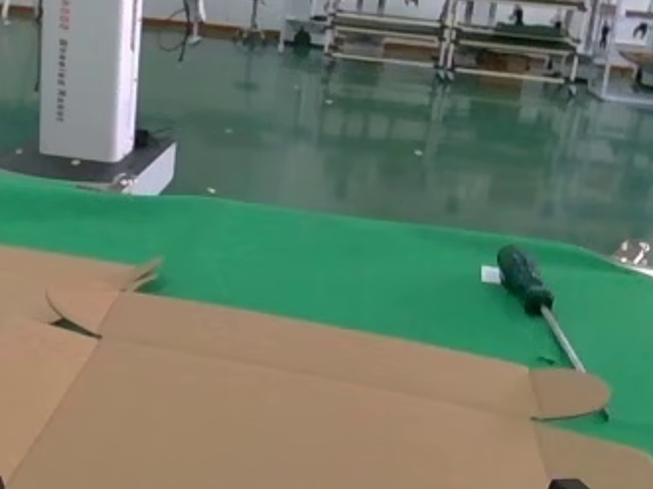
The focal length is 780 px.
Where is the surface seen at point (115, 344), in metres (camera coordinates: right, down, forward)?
(-0.115, 0.054, 0.414)

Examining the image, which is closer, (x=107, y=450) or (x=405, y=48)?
(x=107, y=450)

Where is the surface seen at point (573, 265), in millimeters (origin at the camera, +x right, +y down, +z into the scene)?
(233, 18, 783)

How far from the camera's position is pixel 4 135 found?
364.4 cm

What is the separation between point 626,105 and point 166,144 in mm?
4408

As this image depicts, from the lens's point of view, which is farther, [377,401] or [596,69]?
[596,69]

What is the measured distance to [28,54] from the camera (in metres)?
5.500

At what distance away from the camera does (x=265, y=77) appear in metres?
5.544

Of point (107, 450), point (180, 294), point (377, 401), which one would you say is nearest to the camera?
point (107, 450)

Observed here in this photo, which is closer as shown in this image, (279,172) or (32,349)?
(32,349)

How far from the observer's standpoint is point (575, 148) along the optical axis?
4693 millimetres

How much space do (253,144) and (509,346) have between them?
11.439 ft

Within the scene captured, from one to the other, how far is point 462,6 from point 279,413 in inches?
250.15

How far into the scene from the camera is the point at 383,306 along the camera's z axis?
65.1 centimetres

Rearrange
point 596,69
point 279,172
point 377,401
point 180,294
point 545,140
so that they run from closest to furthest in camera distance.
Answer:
point 377,401 → point 180,294 → point 279,172 → point 545,140 → point 596,69

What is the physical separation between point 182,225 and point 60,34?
6.208 feet

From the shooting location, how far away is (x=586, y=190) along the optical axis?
398.5 cm

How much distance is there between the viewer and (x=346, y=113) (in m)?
4.884

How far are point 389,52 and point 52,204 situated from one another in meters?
6.051

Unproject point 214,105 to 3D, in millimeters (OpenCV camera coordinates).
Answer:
(-689, -852, 4654)

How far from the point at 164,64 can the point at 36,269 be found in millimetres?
5244

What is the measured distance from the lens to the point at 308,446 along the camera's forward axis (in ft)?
1.210

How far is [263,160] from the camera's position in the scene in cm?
378.7
